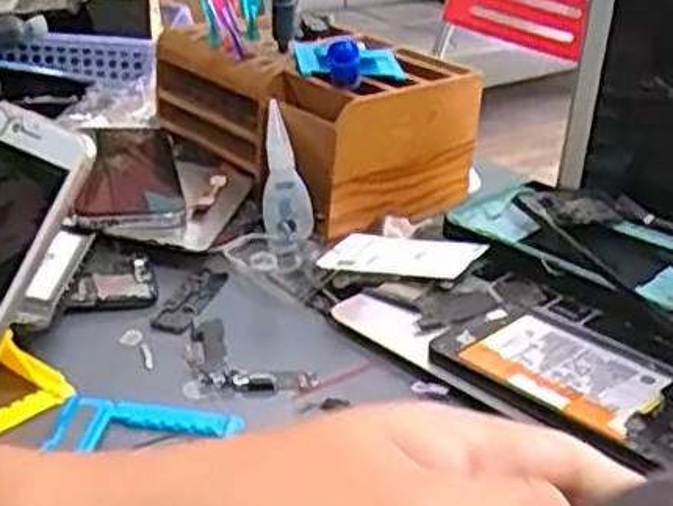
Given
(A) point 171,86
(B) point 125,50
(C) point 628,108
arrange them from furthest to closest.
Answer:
1. (C) point 628,108
2. (B) point 125,50
3. (A) point 171,86

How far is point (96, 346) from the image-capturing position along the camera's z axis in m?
0.53

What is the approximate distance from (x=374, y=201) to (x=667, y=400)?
253mm

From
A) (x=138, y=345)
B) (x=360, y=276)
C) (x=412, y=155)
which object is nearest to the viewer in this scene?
(x=138, y=345)

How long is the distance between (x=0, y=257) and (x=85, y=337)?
0.09 meters

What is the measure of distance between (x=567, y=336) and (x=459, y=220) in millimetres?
122

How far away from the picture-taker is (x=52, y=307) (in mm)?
522

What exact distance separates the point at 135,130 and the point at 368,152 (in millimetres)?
211

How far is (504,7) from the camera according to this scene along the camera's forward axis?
1.52m

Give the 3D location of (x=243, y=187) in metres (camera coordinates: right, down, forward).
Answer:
(-0.065, -0.046, 0.680)

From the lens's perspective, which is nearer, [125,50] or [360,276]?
[360,276]

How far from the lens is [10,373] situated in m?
0.46

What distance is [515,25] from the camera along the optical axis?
154.1cm

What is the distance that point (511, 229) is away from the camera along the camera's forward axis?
623 mm

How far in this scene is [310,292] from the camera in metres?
0.57

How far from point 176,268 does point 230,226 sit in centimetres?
5.8

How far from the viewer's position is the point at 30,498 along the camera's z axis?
0.746 feet

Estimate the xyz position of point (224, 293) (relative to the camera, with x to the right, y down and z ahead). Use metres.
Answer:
(-0.067, 0.024, 0.582)

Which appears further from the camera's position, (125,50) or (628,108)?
(628,108)

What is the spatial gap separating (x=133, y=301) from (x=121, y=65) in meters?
0.34

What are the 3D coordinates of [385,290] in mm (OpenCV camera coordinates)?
(29, 22, 573)

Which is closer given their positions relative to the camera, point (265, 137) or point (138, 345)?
point (138, 345)

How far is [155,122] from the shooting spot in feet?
2.49
